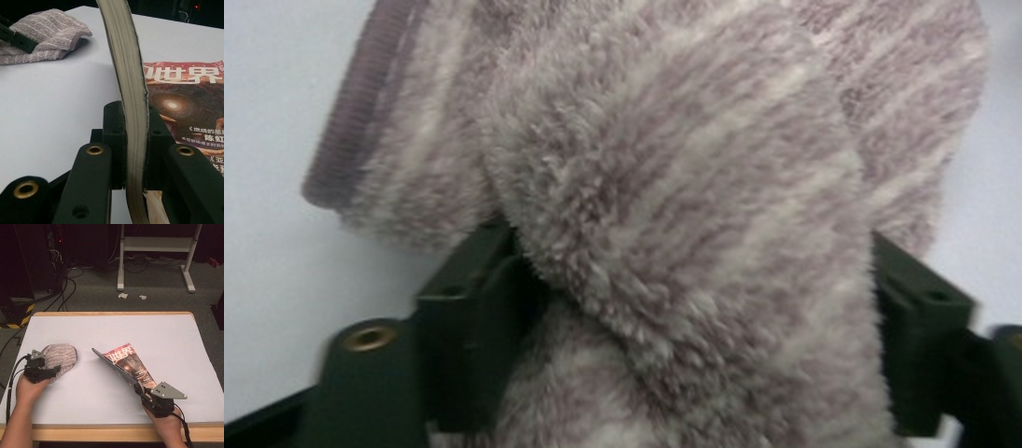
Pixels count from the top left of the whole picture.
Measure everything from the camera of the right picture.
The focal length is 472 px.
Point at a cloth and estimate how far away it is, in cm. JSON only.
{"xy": [685, 178], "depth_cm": 6.4}
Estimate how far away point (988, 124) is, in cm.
14.6
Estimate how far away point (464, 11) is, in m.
0.077
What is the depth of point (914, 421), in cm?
6.9
